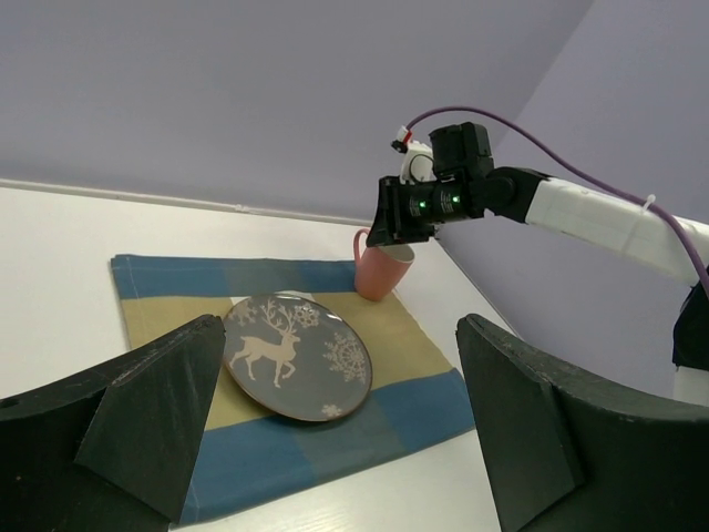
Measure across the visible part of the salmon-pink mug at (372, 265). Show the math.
Real size ~ 8.9 cm
Endpoints: (355, 259), (401, 277)
Size in pixels = sqrt((401 - 355)**2 + (277 - 259)**2) = 49 px
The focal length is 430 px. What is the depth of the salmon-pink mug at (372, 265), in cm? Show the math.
Depth = focal length * real size / size in pixels = 430 * 8.9 / 49 = 78.1 cm
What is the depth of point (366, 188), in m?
0.941
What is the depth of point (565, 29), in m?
0.863
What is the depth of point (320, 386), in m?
0.557
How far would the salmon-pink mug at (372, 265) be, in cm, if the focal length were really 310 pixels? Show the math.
Depth = focal length * real size / size in pixels = 310 * 8.9 / 49 = 56.3 cm
